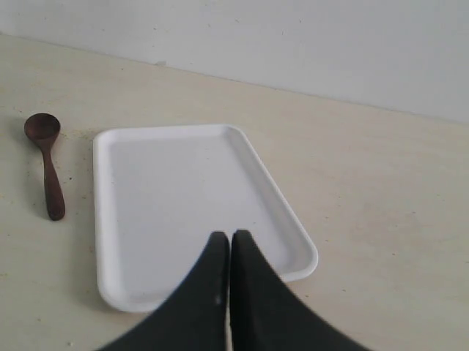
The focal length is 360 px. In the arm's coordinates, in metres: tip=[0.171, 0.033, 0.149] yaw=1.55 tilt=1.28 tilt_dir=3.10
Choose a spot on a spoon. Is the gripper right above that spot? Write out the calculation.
Spoon: pixel (41, 126)
Going straight down, the gripper lands: below the picture
Offset right in the picture: about -0.218 m
Offset up in the picture: about 0.309 m
Picture right, in the arm's axes = (cos(yaw), sin(yaw)) = (cos(1.55), sin(1.55)) = (0.021, 1.000)
Picture up, in the arm's axes = (-sin(yaw), cos(yaw)) = (-1.000, 0.021)
Move = offset right * picture right + offset up * picture up = -0.218 * (0.021, 1.000) + 0.309 * (-1.000, 0.021) = (-0.314, -0.212) m
Goal = tip + move = (0.171, 0.033) + (-0.314, -0.212) = (-0.143, -0.179) m
Length of the move = sqrt((-0.314)^2 + (-0.212)^2) = 0.379 m
Lined up (within 0.02 m)? 0.379 >= 0.02, so no
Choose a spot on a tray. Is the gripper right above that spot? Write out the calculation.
Tray: pixel (173, 184)
Going straight down, the gripper lands: below the picture
Offset right in the picture: about -0.048 m
Offset up in the picture: about 0.238 m
Picture right, in the arm's axes = (cos(yaw), sin(yaw)) = (cos(1.55), sin(1.55)) = (0.021, 1.000)
Picture up, in the arm's axes = (-sin(yaw), cos(yaw)) = (-1.000, 0.021)
Move = offset right * picture right + offset up * picture up = -0.048 * (0.021, 1.000) + 0.238 * (-1.000, 0.021) = (-0.239, -0.043) m
Goal = tip + move = (0.171, 0.033) + (-0.239, -0.043) = (-0.068, -0.010) m
Length of the move = sqrt((-0.239)^2 + (-0.043)^2) = 0.243 m
Lined up (within 0.02 m)? 0.243 >= 0.02, so no
